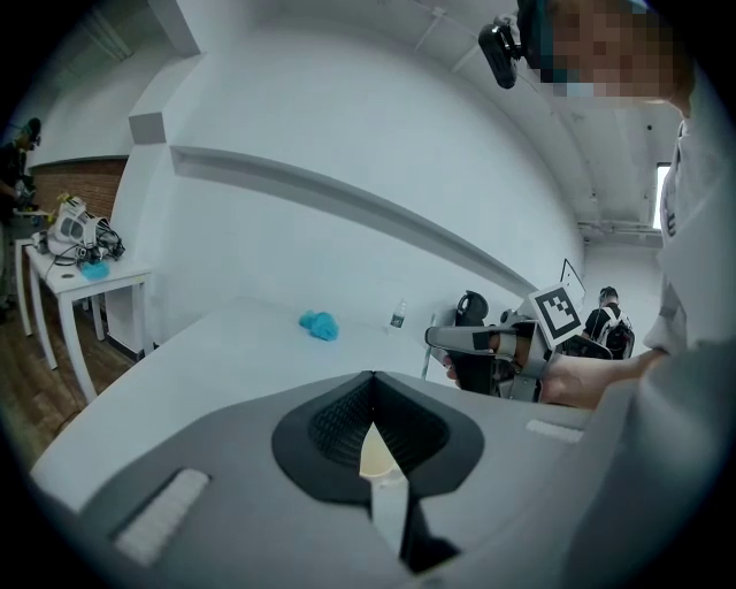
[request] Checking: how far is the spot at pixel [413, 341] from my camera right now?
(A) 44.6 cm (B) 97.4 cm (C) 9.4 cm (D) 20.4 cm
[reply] (B) 97.4 cm
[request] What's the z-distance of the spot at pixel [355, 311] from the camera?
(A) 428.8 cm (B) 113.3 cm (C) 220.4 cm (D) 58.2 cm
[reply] (B) 113.3 cm
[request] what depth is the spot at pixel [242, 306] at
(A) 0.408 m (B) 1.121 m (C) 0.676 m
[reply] (C) 0.676 m
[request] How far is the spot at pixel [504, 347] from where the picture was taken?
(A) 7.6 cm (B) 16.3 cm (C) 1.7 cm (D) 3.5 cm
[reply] (B) 16.3 cm
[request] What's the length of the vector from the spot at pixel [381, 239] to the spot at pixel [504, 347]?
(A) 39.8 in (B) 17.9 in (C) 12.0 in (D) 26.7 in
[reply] (A) 39.8 in
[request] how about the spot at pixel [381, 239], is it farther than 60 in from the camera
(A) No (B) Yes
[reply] (A) No
